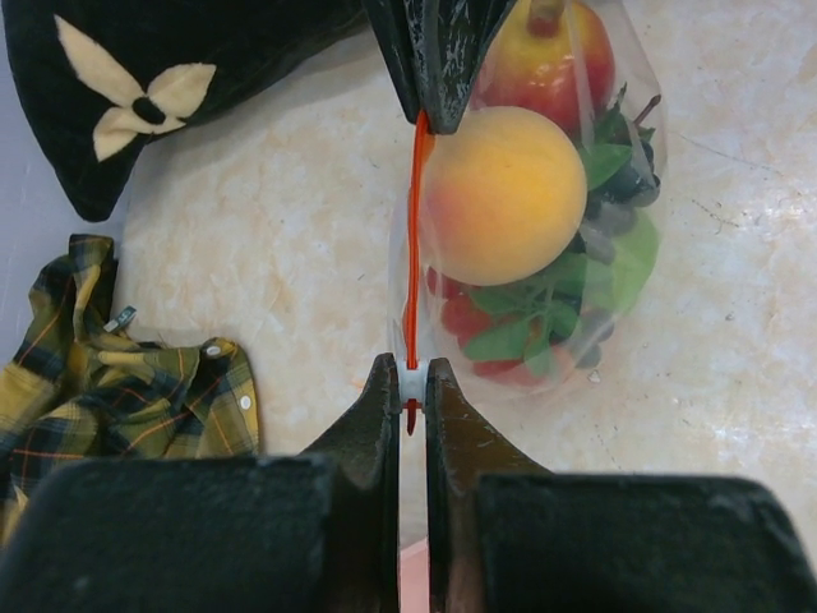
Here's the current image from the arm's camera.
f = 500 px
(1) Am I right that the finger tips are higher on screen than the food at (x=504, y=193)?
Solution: No.
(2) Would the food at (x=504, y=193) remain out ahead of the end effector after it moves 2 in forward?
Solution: Yes
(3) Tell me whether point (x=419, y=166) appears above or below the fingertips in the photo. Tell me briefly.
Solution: In the photo, point (x=419, y=166) is above the fingertips.
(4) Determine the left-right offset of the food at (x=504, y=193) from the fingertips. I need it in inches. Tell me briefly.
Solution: 1.3 in right to line up with the food at (x=504, y=193).
